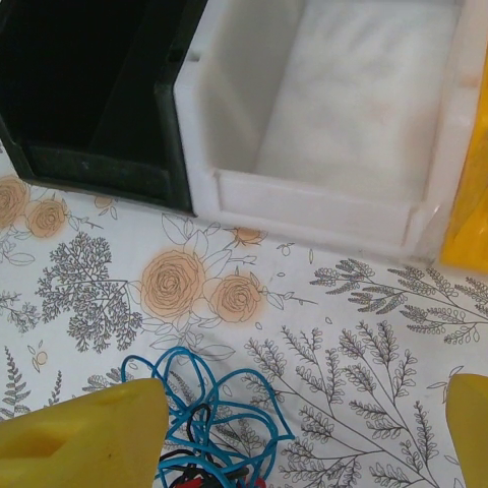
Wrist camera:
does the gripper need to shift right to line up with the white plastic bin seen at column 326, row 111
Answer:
Yep
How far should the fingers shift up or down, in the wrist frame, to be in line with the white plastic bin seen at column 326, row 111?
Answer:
Looks like 4.3 cm up.
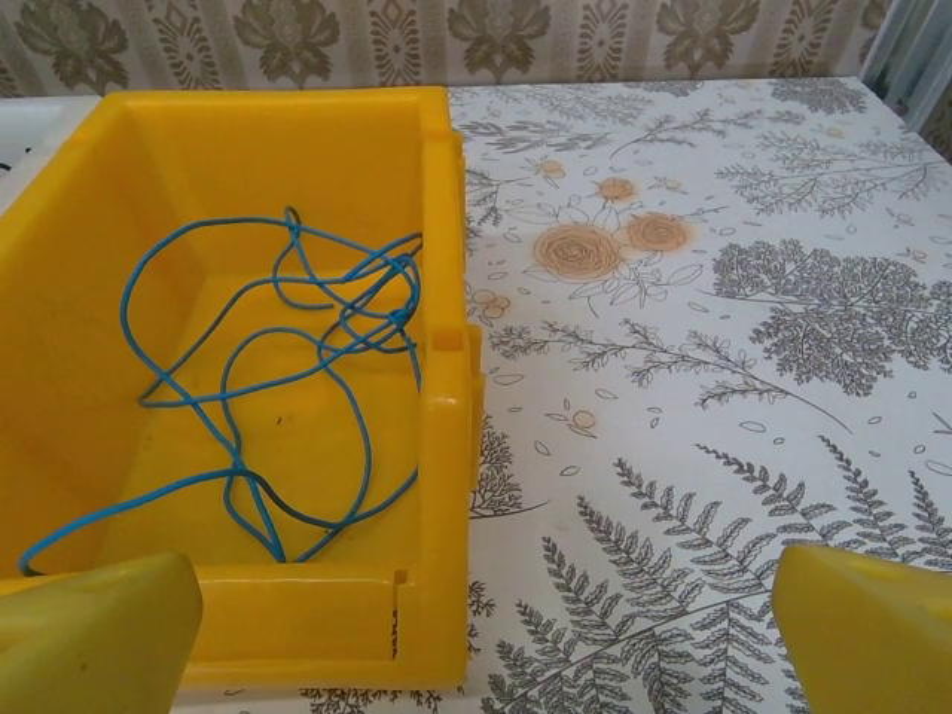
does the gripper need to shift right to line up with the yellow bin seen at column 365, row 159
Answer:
Nope
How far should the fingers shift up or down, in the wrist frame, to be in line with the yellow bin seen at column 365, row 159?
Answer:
Looks like 4.7 cm up.
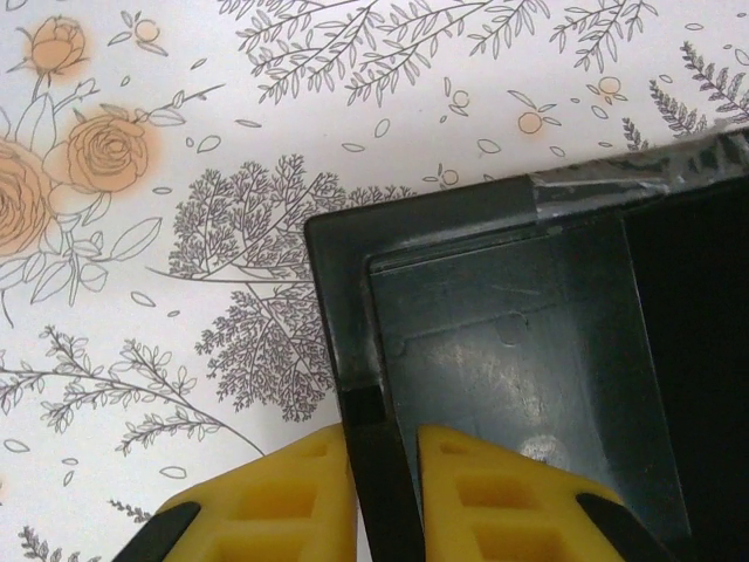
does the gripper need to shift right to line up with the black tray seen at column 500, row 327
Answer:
Yep
